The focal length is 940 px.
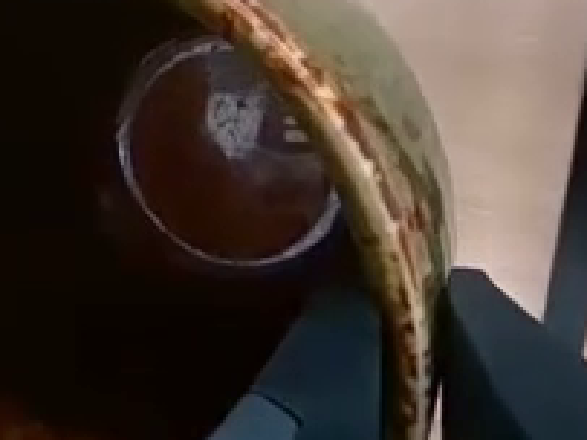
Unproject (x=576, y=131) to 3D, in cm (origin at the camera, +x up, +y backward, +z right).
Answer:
(2.4, -24.6, 7.6)

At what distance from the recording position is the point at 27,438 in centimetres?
15.5

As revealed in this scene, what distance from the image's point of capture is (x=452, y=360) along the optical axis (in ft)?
0.289

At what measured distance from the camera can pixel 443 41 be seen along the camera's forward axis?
251mm

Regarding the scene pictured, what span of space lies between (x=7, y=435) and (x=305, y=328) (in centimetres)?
8.4

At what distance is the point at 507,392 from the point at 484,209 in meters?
0.187

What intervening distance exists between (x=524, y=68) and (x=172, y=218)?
0.114 m

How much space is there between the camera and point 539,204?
0.254 m

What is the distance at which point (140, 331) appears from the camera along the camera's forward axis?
0.175 meters

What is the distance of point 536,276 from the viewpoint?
256mm

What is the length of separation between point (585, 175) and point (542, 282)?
0.038 metres

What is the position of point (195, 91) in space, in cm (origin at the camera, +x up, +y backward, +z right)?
(2.4, -17.5, -1.8)

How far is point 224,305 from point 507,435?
0.362ft

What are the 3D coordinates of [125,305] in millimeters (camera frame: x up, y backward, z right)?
(-16, -178, -31)

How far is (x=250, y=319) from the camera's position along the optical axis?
17.4 centimetres

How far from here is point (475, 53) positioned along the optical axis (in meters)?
0.250

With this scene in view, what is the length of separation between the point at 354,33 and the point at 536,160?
0.475 ft

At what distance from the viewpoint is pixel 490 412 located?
0.247 feet
